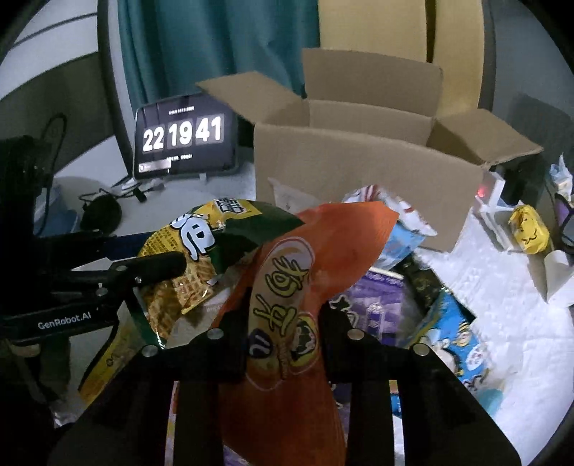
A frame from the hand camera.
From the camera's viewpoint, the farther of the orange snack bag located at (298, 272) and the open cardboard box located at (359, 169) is the open cardboard box.
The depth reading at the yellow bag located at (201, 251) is 13.1 cm.
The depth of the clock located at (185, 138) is 37.8 cm.
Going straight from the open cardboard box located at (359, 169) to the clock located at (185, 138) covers 34.6 cm.
